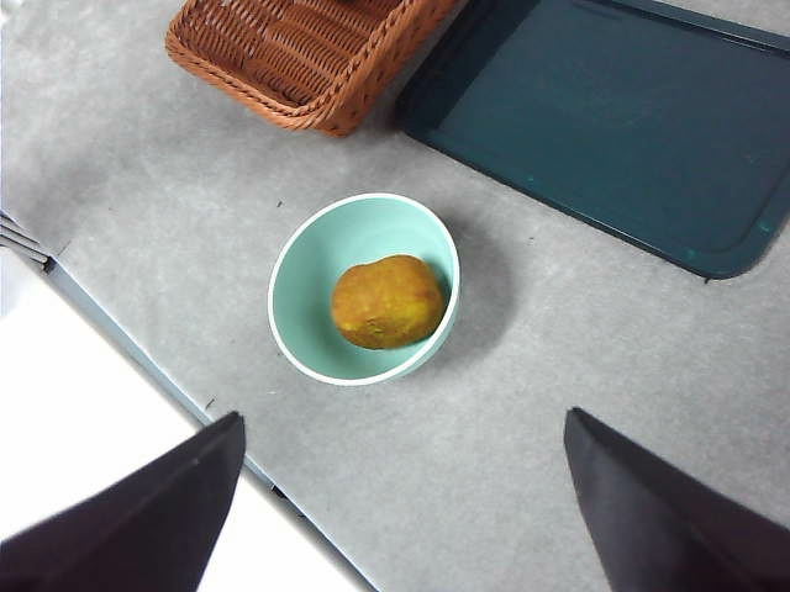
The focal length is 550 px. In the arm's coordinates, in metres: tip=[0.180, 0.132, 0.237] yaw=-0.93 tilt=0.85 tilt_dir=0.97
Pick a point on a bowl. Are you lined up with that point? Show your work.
Bowl: pixel (363, 228)
Going straight down, the gripper lands at: (534, 499)
Error right in the picture: about -0.089 m
Error up in the picture: about 0.163 m
Picture right, in the arm's axes = (cos(yaw), sin(yaw)) = (cos(-0.93), sin(-0.93)) = (0.598, -0.802)
Picture up, in the arm's axes = (-sin(yaw), cos(yaw)) = (0.802, 0.598)
Move = error right * picture right + error up * picture up = -0.089 * (0.598, -0.802) + 0.163 * (0.802, 0.598) = (0.078, 0.169) m
Target = tip + move = (0.180, 0.132) + (0.078, 0.169) = (0.258, 0.301) m
Distance to move = sqrt(0.078^2 + 0.169^2) = 0.186 m
Lined up (within 0.02 m)? 0.186 >= 0.02, so no
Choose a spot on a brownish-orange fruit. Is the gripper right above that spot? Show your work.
Brownish-orange fruit: pixel (388, 302)
Going straight down, the gripper lands at: (534, 499)
Error right in the picture: about -0.066 m
Error up in the picture: about 0.103 m
Picture right, in the arm's axes = (cos(yaw), sin(yaw)) = (cos(-0.93), sin(-0.93)) = (0.598, -0.802)
Picture up, in the arm's axes = (-sin(yaw), cos(yaw)) = (0.802, 0.598)
Move = error right * picture right + error up * picture up = -0.066 * (0.598, -0.802) + 0.103 * (0.802, 0.598) = (0.043, 0.115) m
Target = tip + move = (0.180, 0.132) + (0.043, 0.115) = (0.223, 0.247) m
Distance to move = sqrt(0.043^2 + 0.115^2) = 0.123 m
Lined up (within 0.02 m)? 0.123 >= 0.02, so no
